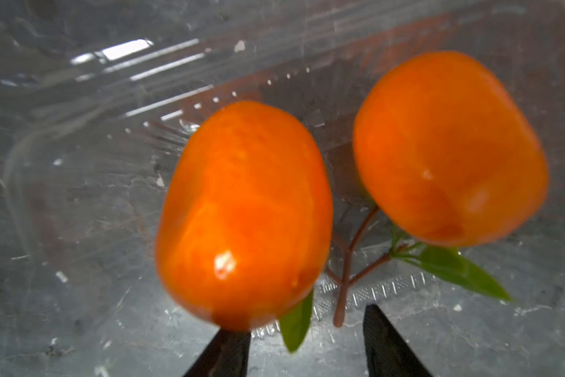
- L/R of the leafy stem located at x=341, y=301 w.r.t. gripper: right
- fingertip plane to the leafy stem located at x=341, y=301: 0.02 m
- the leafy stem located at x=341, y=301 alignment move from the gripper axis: right: 0.02 m; down: 0.02 m
